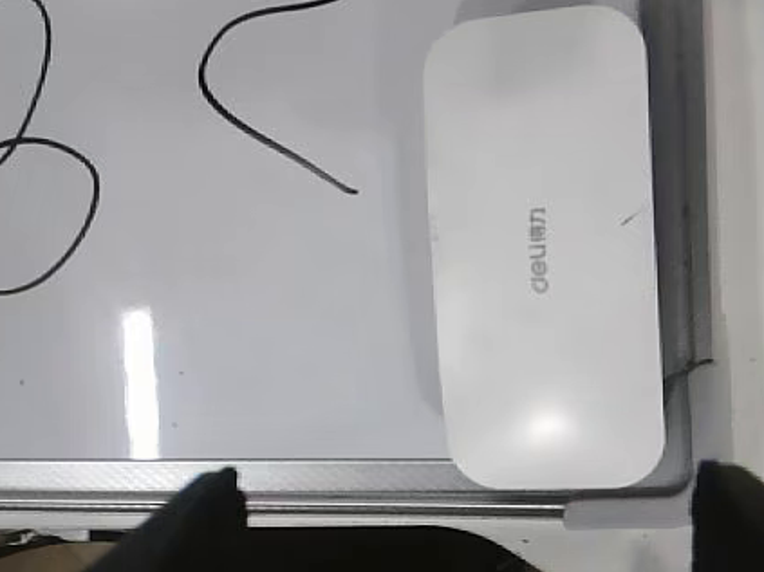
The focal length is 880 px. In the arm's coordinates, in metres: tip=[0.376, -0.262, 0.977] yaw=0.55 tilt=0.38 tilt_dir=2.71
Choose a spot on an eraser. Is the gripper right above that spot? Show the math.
Eraser: at (548, 246)
Going straight down, the gripper lands at: (552, 381)
Offset right in the image ~ -0.002 m
Offset up in the image ~ 0.037 m
Image right, in the arm's axes = (cos(yaw), sin(yaw)) = (cos(0.55), sin(0.55)) = (0.853, 0.523)
Image up, in the arm's axes = (-sin(yaw), cos(yaw)) = (-0.523, 0.853)
Move = offset right * image right + offset up * image up = -0.002 * (0.853, 0.523) + 0.037 * (-0.523, 0.853) = (-0.021, 0.031) m
New position = tip + move = (0.376, -0.262) + (-0.021, 0.031) = (0.355, -0.231) m
Distance to move = sqrt((-0.021)**2 + 0.031**2) = 0.037 m
Lined up (within 0.02 m)? 0.037 >= 0.02, so no
